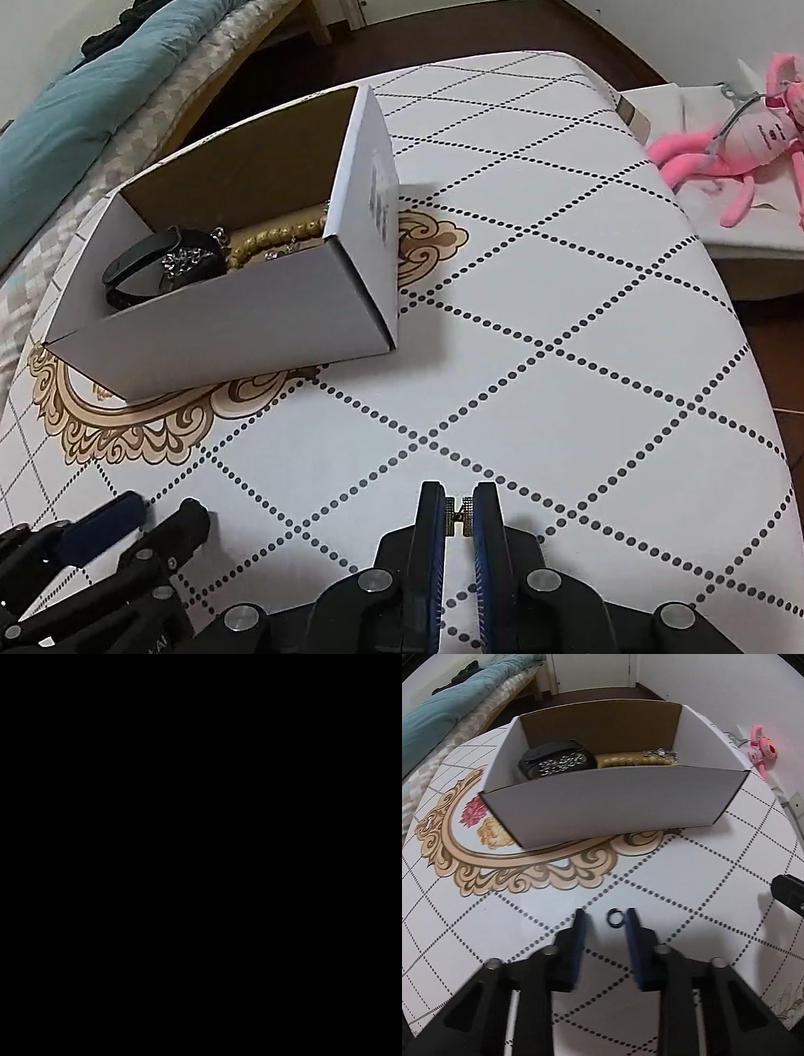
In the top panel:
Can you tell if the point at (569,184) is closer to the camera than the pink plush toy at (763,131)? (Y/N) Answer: Y
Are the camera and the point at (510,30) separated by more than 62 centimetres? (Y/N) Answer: Y
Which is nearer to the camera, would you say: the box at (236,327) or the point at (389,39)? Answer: the box at (236,327)
